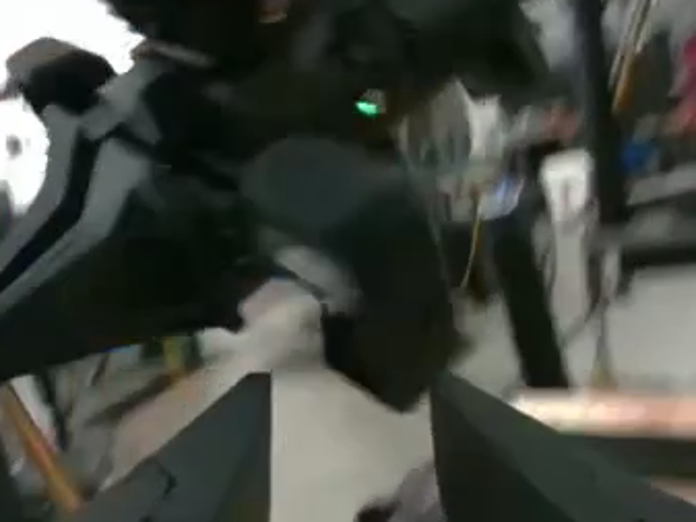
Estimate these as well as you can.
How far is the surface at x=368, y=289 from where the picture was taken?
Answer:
About 13.7 centimetres from the camera.
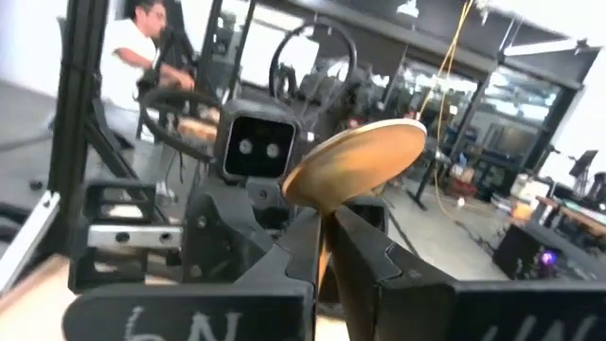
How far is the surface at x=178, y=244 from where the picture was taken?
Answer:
About 16.9 centimetres from the camera.
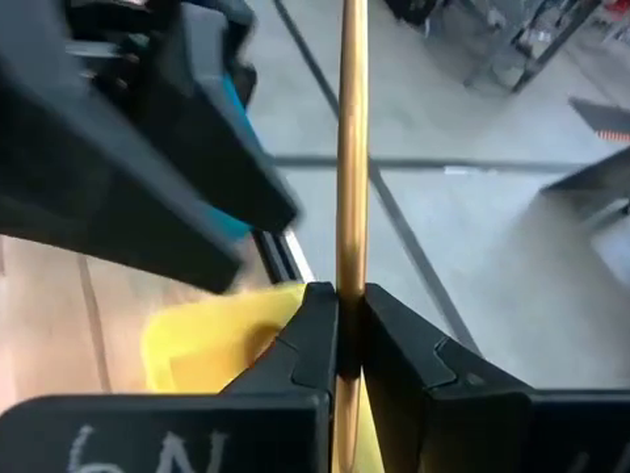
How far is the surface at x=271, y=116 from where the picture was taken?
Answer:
About 187.0 centimetres from the camera.
